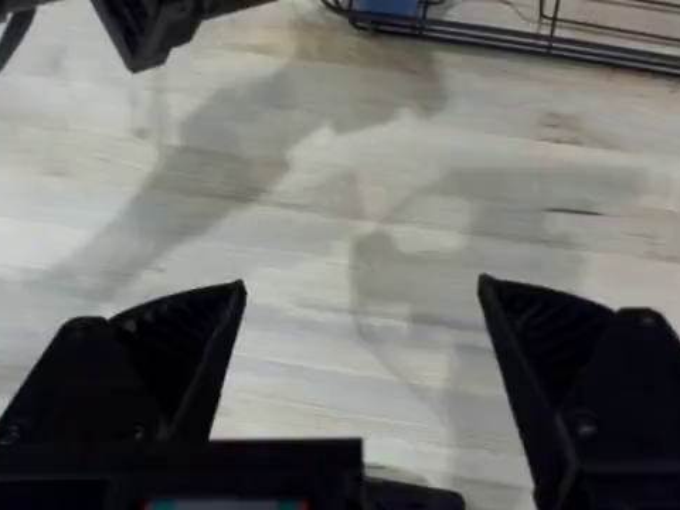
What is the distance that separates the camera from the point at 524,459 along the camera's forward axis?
19.05 inches

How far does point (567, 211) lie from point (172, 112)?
374 millimetres

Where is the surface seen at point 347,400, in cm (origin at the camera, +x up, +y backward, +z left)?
(-13.9, -49.7, -0.8)

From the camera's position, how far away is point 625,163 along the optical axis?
0.449 m

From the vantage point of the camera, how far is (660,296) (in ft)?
1.498

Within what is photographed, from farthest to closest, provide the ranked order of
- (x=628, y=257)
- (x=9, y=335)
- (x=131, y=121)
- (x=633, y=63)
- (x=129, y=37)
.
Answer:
(x=9, y=335)
(x=131, y=121)
(x=628, y=257)
(x=633, y=63)
(x=129, y=37)

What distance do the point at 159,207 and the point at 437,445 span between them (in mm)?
348

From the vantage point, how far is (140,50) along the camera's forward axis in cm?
19.3

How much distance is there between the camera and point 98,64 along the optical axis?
1.615 feet

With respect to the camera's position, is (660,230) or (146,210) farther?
(146,210)

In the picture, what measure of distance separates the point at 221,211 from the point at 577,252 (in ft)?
1.079

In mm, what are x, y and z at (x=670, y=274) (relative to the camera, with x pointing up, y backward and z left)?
(-17, -454, -295)

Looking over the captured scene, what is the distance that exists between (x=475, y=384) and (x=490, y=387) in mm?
15

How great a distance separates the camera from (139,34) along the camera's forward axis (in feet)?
0.615

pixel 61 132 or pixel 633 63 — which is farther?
pixel 61 132

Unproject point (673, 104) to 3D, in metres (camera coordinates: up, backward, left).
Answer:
(0.131, -0.440, -0.290)

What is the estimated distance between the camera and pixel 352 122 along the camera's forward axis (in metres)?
0.472

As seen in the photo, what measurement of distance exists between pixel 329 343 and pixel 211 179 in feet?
0.626

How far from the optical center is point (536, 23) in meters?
0.446

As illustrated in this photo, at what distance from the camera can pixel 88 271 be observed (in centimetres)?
51.2

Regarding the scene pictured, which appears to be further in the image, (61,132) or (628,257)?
(61,132)

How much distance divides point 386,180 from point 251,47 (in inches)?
6.84

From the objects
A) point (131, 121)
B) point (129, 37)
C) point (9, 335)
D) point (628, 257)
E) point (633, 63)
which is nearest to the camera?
point (129, 37)
